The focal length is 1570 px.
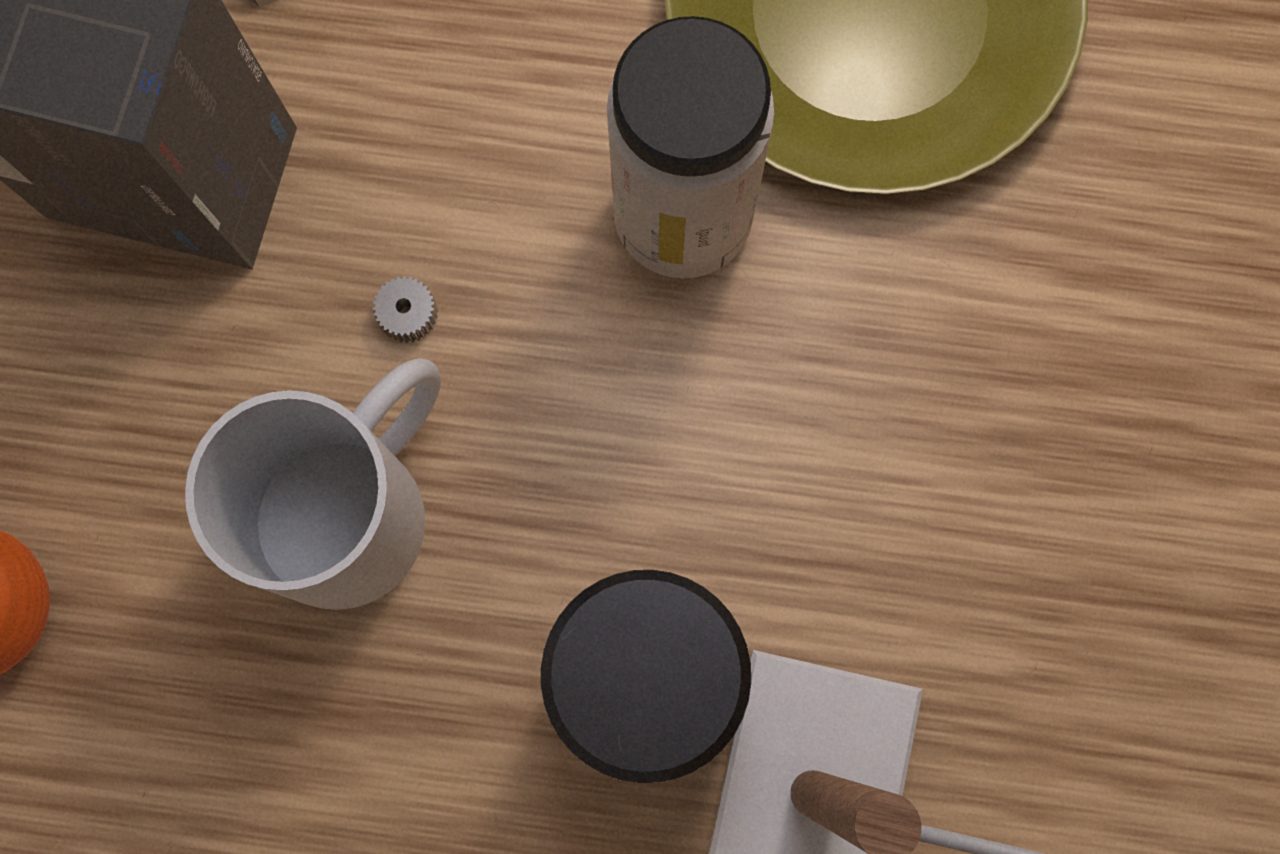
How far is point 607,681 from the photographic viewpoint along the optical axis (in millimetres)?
547

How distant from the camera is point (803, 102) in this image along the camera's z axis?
0.697m

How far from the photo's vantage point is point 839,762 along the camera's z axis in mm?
634

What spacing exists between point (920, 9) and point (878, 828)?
0.408 metres

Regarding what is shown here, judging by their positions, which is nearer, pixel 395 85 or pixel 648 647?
pixel 648 647

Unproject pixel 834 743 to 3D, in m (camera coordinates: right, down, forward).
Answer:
(0.079, 0.128, 0.635)

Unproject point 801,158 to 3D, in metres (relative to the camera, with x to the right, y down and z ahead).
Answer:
(0.069, -0.115, 0.677)

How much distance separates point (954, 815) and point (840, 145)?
288mm

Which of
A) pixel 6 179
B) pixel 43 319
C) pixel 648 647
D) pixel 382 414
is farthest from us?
pixel 43 319

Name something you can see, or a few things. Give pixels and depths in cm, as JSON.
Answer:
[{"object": "can", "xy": [646, 676], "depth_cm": 54.7}, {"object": "jar", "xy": [688, 144], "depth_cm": 54.9}]

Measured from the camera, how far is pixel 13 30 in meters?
0.547

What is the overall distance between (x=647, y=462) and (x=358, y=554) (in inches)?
5.99

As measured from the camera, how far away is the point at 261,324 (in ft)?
2.245

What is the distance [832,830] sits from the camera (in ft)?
1.658

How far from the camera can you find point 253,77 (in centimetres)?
62.9

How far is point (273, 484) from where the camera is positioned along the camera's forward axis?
26.27 inches

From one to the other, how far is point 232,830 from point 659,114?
1.110 feet

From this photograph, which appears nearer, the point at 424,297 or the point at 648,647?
the point at 648,647
